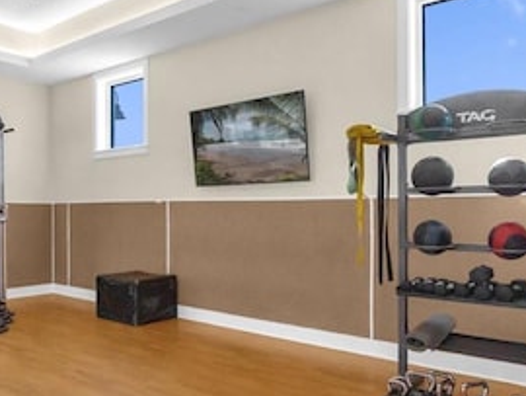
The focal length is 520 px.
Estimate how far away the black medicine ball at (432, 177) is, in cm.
320.7
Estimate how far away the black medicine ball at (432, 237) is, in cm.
312.3
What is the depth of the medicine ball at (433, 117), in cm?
292.1
